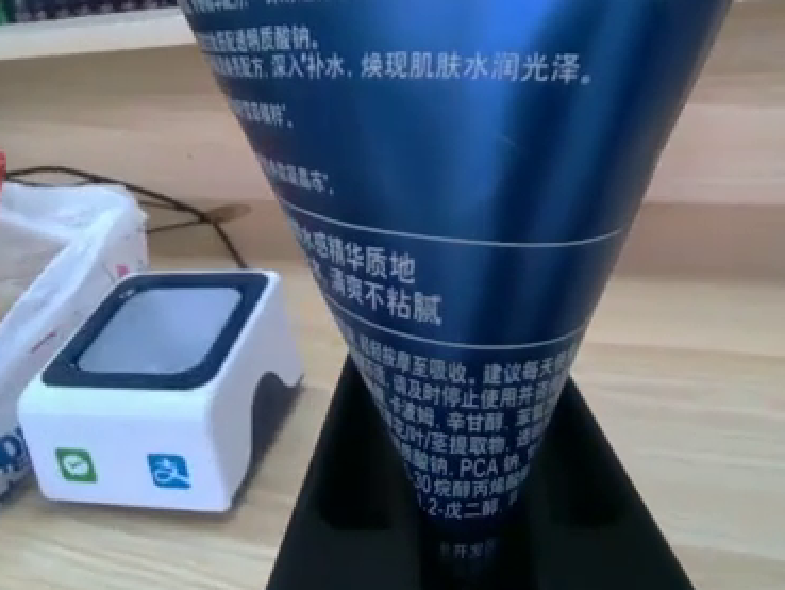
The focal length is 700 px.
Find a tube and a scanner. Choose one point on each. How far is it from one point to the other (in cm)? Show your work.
Tube: at (441, 239), depth ≈ 6.0 cm
Scanner: at (166, 388), depth ≈ 29.5 cm
Difference across the image ≈ 10.2 cm
Depth difference = 29.5 − 6.0 = 23.5 cm
Total distance = √(difference across the image² + depth difference²) = √(10.2² + 23.5²) = 25.6 cm
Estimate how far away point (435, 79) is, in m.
0.052
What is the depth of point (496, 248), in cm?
6.0
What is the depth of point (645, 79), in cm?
5.4
